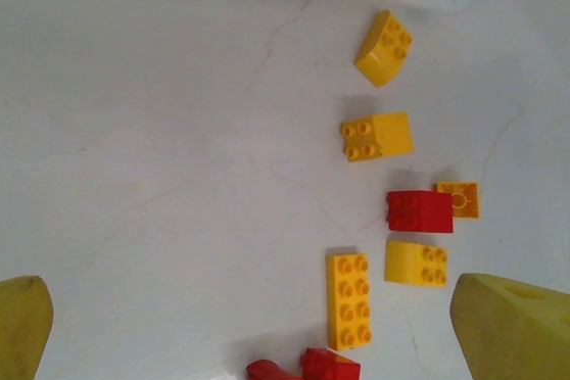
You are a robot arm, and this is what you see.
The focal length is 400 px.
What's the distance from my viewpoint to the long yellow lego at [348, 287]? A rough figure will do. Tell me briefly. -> Depth: 28 centimeters.
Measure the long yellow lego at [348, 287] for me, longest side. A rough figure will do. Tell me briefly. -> Roughly 6 centimeters at its longest.
